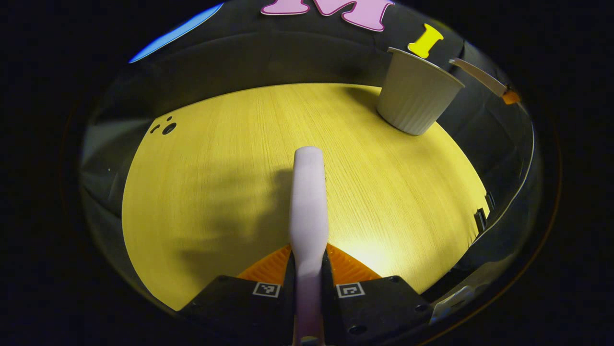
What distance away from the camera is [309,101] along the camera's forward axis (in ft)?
1.044

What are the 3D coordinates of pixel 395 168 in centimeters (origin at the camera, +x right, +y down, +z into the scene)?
(16.0, -1.5, 24.3)

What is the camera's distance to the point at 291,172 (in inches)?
8.52

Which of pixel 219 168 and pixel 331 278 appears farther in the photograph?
pixel 219 168

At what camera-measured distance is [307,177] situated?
0.453ft

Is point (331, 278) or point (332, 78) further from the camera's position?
point (332, 78)

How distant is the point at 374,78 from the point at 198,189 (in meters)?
0.568

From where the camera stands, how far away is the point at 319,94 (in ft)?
1.108

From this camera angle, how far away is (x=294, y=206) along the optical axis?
0.398 ft

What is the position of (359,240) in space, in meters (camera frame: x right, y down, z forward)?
(0.068, 0.097, 0.177)

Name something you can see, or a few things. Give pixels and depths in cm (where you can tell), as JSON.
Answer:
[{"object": "garbage bin", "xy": [416, 93]}, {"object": "yellow tabletop", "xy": [216, 168], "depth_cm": 20.6}, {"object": "small broom", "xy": [308, 202], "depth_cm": 12.2}]

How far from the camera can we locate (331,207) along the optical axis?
198 millimetres

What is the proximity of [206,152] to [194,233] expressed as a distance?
0.151 metres

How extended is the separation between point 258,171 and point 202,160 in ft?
0.348

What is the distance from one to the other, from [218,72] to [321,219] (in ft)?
1.308

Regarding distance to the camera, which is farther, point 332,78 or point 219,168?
point 332,78

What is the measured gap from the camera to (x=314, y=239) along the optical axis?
104mm

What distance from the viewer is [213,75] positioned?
235 millimetres
